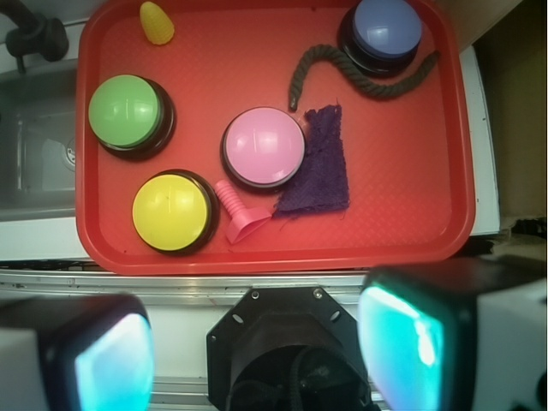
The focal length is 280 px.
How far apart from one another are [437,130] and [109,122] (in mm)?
339

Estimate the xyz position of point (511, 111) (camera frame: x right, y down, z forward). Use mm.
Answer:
(275, -107, 281)

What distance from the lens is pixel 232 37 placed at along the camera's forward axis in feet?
0.975

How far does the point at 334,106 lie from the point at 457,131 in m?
0.139

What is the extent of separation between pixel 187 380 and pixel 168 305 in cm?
8.0

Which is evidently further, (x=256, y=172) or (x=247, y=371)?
(x=256, y=172)

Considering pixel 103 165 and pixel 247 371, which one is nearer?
pixel 247 371

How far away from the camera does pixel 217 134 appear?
0.955ft

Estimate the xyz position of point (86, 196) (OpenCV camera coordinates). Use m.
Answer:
(-0.175, -0.013, 0.277)

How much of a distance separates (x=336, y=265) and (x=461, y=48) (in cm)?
27.7

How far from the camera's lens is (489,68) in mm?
300

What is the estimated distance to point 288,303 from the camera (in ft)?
0.868

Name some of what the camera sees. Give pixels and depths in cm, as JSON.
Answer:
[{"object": "tray", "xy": [412, 232], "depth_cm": 29.2}]

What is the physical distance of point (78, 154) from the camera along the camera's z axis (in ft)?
0.905

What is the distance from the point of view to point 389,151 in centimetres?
29.5

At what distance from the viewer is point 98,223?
0.285m

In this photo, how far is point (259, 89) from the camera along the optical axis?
29.4 centimetres

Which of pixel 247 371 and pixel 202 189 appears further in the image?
pixel 202 189
